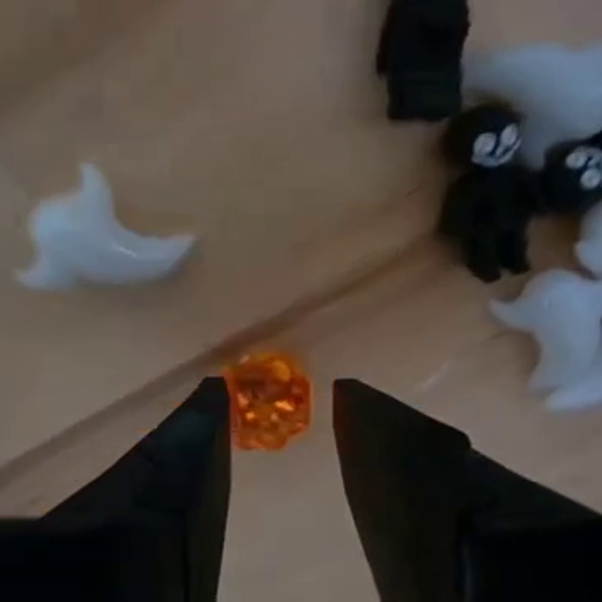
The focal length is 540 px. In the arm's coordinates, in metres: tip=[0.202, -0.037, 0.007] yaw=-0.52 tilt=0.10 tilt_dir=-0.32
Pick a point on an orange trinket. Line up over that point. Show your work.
Orange trinket: pixel (270, 398)
Where the gripper would land: (281, 374)
Offset right in the picture ≈ -0.003 m
Offset up in the picture ≈ -0.005 m
Picture right, in the arm's axes = (cos(yaw), sin(yaw)) = (cos(-0.52), sin(-0.52)) = (0.868, -0.497)
Picture up, in the arm's axes = (-sin(yaw), cos(yaw)) = (0.497, 0.868)
Move = offset right · picture right + offset up · picture up = -0.003 · (0.868, -0.497) + (-0.005) · (0.497, 0.868) = (-0.005, -0.003) m
Goal = tip + move = (0.202, -0.037) + (-0.005, -0.003) = (0.197, -0.040) m
Distance to move = √((-0.005)² + (-0.003)²) = 0.006 m
Lined up before the move (within 0.02 m)? 0.006 < 0.02, so yes
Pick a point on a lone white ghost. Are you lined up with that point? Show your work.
Lone white ghost: pixel (99, 244)
Where the gripper would land: (281, 374)
Offset right in the picture ≈ -0.037 m
Offset up in the picture ≈ 0.029 m
Picture right, in the arm's axes = (cos(yaw), sin(yaw)) = (cos(-0.52), sin(-0.52)) = (0.868, -0.497)
Picture up, in the arm's axes = (-sin(yaw), cos(yaw)) = (0.497, 0.868)
Move = offset right · picture right + offset up · picture up = -0.037 · (0.868, -0.497) + 0.029 · (0.497, 0.868) = (-0.018, 0.044) m
Goal = tip + move = (0.202, -0.037) + (-0.018, 0.044) = (0.184, 0.007) m
Distance to move = √((-0.018)² + 0.044²) = 0.048 m
Lined up (within 0.02 m)? 0.048 ≥ 0.02, so no
